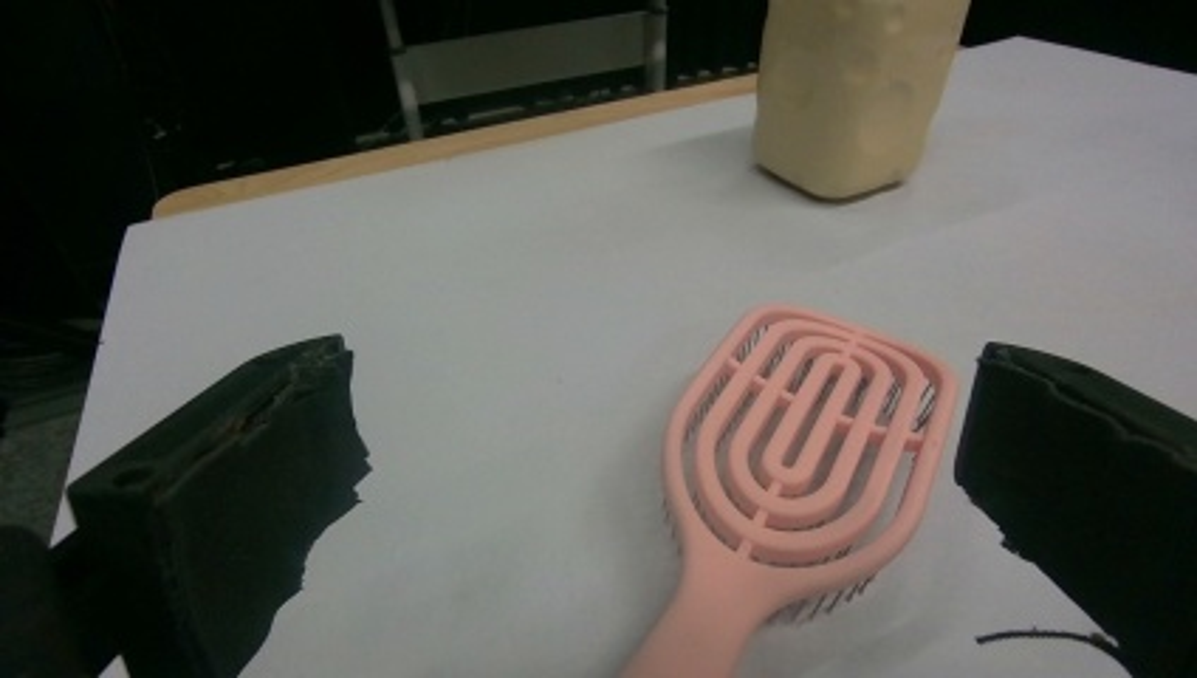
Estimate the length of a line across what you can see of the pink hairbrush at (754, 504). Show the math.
Real size ≈ 6.2 cm
Endpoints: (665, 479), (902, 547)
Apparent size = √((902 - 665)² + (547 - 479)²) = 247 px
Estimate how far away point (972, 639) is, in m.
0.17
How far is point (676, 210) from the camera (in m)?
0.36
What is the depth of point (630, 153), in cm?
43.1
